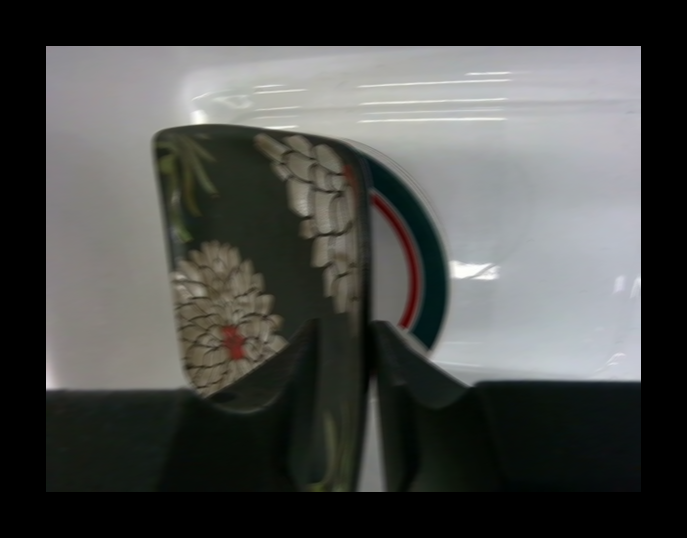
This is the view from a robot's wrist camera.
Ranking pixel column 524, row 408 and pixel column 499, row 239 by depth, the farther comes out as pixel column 499, row 239.
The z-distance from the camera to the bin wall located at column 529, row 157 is 24 cm.
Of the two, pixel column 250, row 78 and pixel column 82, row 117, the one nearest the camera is pixel column 250, row 78.
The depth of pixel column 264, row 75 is 26 cm.
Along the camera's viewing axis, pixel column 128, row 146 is 31 cm out.
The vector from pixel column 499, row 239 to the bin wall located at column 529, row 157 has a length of 6 cm.
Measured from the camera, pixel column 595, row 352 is 28 cm away.
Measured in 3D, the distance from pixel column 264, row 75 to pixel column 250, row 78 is 1 cm.
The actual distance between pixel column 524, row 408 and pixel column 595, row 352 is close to 30 cm.
